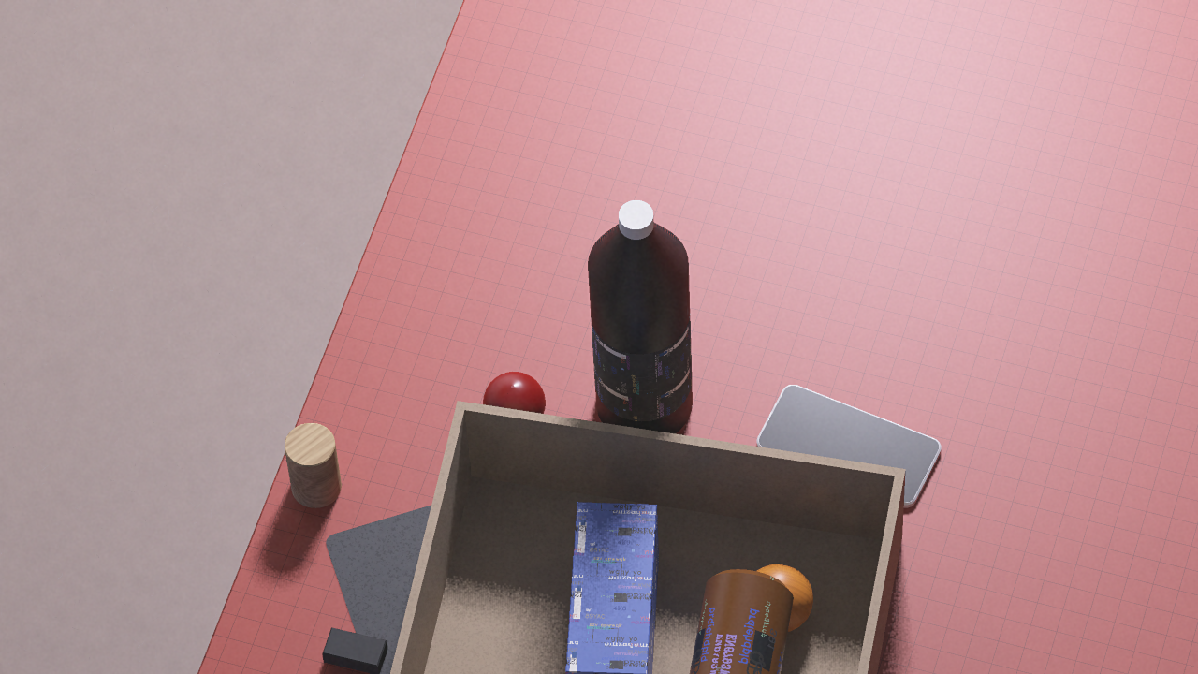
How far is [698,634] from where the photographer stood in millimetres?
4090

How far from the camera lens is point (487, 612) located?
165.98 inches

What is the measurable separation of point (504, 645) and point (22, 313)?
4.756ft

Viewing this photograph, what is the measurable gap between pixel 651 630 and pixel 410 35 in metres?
1.683

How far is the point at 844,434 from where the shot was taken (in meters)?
4.295

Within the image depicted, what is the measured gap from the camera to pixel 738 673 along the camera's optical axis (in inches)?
159.31

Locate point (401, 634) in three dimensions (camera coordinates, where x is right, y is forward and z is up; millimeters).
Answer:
(-170, 4074, -255)

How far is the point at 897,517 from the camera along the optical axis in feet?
13.540

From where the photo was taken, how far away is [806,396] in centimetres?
431.7

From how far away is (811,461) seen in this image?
13.622 feet

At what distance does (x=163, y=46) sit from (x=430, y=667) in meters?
1.670

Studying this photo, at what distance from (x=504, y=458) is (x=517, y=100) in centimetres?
42.2

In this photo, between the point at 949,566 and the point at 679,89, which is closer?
the point at 949,566

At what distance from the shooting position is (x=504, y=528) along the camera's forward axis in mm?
4261

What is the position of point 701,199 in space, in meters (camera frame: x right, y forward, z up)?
(0.096, 4.444, 0.128)

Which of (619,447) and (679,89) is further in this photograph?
(679,89)
